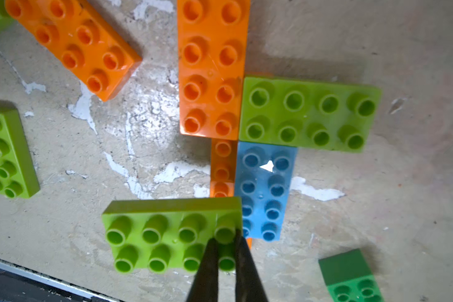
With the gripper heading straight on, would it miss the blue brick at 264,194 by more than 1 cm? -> Yes.
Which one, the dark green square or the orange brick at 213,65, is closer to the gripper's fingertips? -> The orange brick.
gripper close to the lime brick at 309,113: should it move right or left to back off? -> Left.
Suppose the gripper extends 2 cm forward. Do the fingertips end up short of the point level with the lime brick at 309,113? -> Yes.
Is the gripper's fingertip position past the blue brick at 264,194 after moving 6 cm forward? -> Yes.
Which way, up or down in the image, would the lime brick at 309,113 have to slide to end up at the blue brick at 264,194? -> Down.
